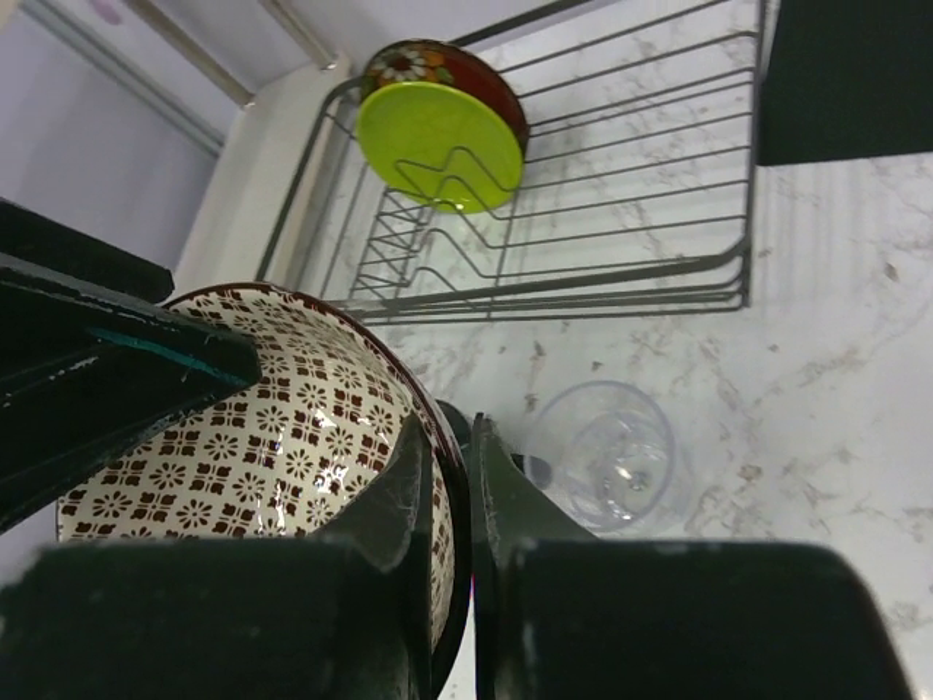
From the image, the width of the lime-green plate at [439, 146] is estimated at one hundred forty-nine millimetres.
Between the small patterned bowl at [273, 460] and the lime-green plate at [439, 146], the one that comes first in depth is the small patterned bowl.
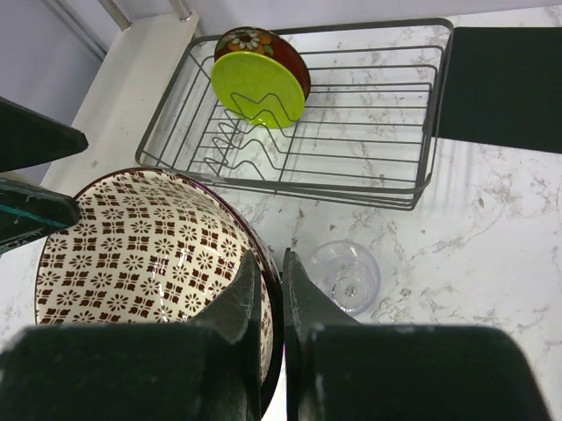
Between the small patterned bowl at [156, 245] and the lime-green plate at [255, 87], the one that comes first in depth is the small patterned bowl.
